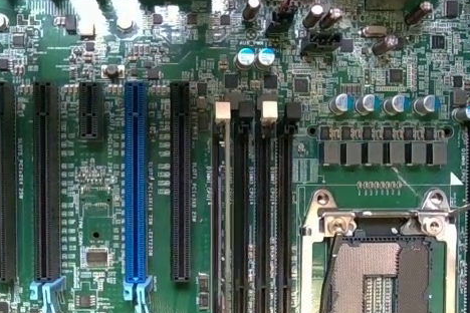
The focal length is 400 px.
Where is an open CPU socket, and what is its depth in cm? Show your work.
Pixel: (381, 291)
Edges: (298, 289), (455, 288)
Size in pixels = sqrt((455 - 298)**2 + (289 - 288)**2) = 157 px
True size ~ 7.8 cm
Distance = focal length * true size / size in pixels = 400 * 7.8 / 157 = 19.9 cm
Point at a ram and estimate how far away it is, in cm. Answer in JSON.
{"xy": [223, 231], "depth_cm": 18.7}
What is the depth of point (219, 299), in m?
0.187
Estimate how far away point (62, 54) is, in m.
0.184
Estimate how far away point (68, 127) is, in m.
0.185
